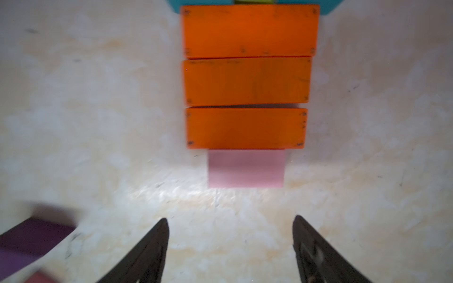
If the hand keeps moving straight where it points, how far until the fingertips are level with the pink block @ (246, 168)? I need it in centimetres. About 4 cm.
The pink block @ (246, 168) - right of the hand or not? Yes
